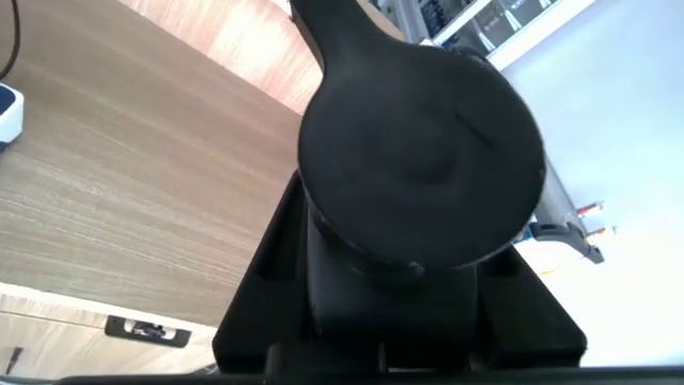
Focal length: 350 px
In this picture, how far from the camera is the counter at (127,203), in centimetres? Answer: 42
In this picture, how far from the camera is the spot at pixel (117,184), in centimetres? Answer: 43
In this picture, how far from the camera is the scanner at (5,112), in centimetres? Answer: 32
